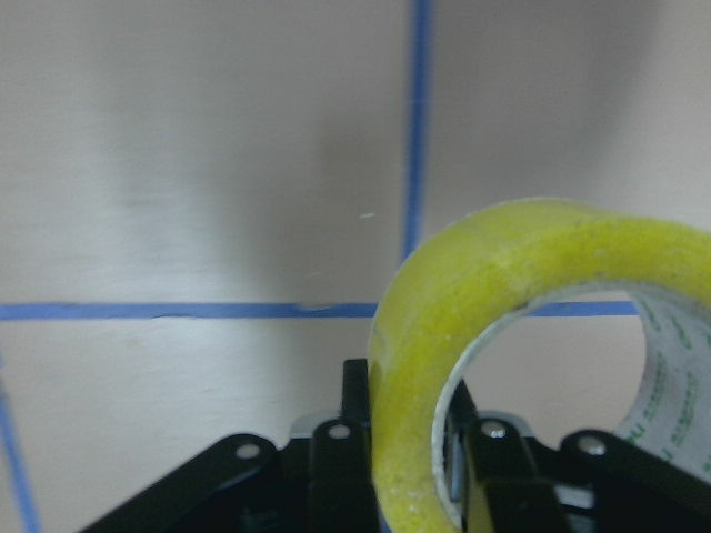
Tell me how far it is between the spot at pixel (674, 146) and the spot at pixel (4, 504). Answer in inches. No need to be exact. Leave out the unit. 19
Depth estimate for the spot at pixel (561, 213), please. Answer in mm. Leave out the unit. 128
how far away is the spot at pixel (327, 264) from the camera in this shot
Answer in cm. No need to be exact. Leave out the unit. 31
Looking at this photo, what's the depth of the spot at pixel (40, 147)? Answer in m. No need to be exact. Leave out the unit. 0.28
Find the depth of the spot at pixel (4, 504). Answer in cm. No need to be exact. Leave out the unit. 34
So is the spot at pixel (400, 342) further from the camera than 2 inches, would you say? yes
